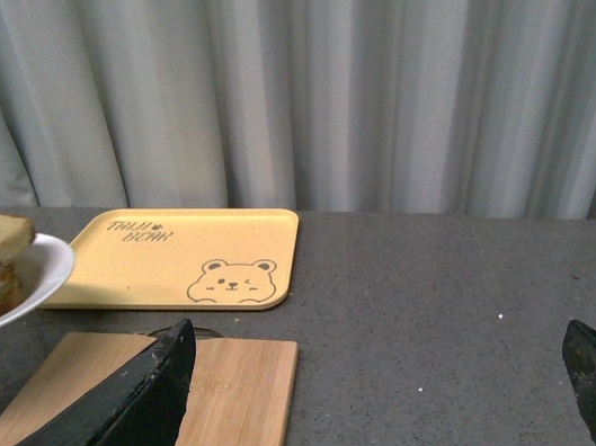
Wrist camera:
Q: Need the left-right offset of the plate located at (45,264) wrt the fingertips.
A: Lining my fingers up with the plate located at (45,264) takes a sideways move of 283 mm to the left.
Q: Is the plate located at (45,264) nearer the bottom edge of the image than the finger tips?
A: No.
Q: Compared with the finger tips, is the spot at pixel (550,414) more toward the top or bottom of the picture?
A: The spot at pixel (550,414) is closer to the bottom edge than the finger tips.
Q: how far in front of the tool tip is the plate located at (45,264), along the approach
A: The gripper's remaining advance to be level with the plate located at (45,264) is 274 mm.
